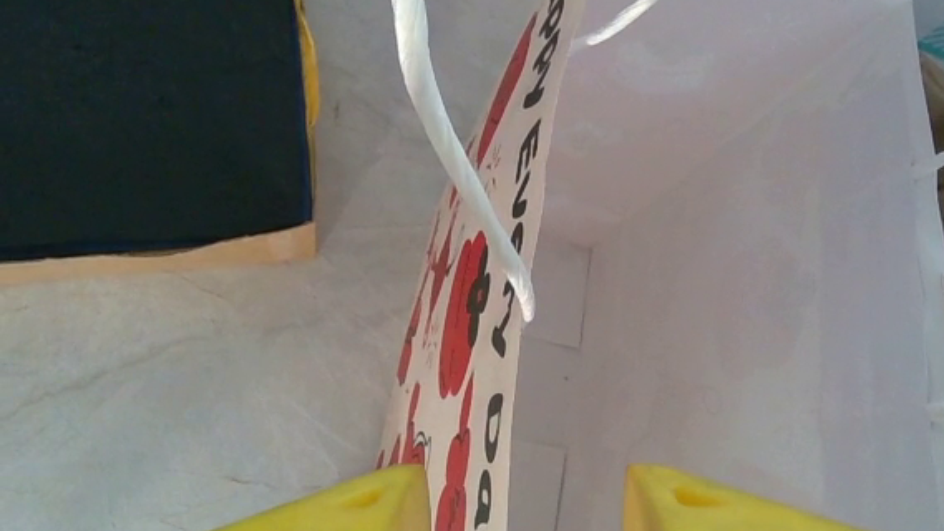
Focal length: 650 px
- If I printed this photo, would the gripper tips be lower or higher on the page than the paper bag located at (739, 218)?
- The gripper tips are lower in the photo.
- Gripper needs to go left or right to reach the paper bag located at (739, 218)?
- Should be right.
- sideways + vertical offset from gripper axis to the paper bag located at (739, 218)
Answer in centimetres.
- The sideways and vertical offset from the gripper's axis to the paper bag located at (739, 218) is 9.2 cm to the right and 3.6 cm down.
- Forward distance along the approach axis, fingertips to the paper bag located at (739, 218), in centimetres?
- The paper bag located at (739, 218) is 18.7 cm ahead.
